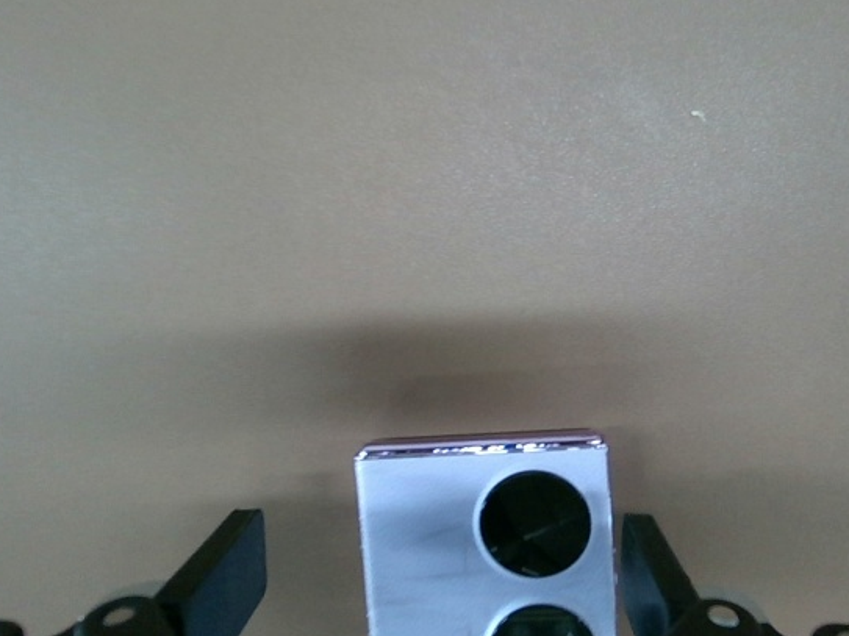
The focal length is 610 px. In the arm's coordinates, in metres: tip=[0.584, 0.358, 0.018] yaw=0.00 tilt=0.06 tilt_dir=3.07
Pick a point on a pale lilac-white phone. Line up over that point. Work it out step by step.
Pale lilac-white phone: pixel (432, 557)
Where the gripper would land: (447, 518)
Offset right in the image ≈ -0.004 m
Offset up in the image ≈ -0.011 m
Image right, in the arm's axes = (cos(yaw), sin(yaw)) = (cos(0.00), sin(0.00)) = (1.000, 0.000)
Image up, in the arm's axes = (-sin(yaw), cos(yaw)) = (0.000, 1.000)
Move = offset right * image right + offset up * image up = -0.004 * (1.000, 0.000) + (-0.011) * (0.000, 1.000) = (-0.004, -0.011) m
New position = tip + move = (0.584, 0.358) + (-0.004, -0.011) = (0.580, 0.347) m
Length of the move = sqrt((-0.004)^2 + (-0.011)^2) = 0.012 m
Lined up before the move (within 0.02 m)? 0.012 < 0.02, so yes
